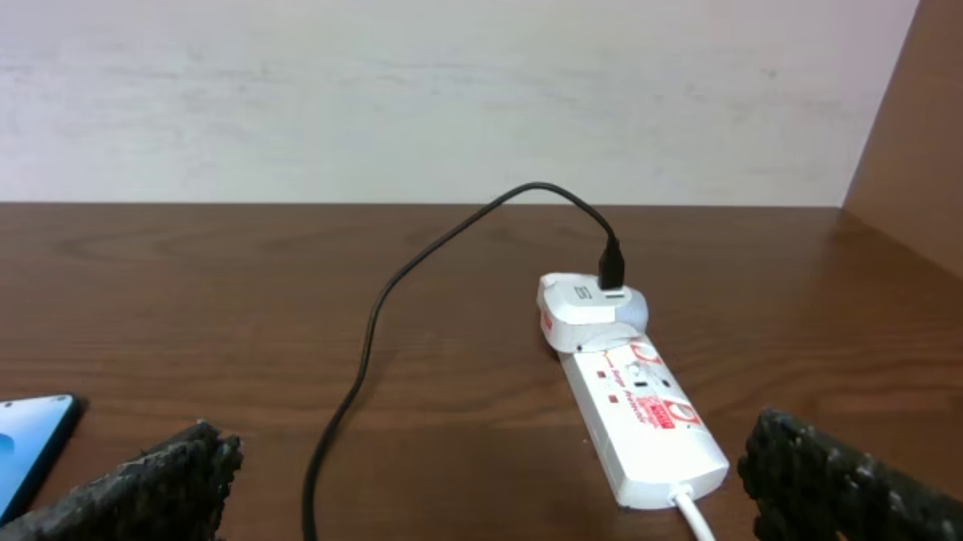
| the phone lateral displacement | 26.2 centimeters to the left. |
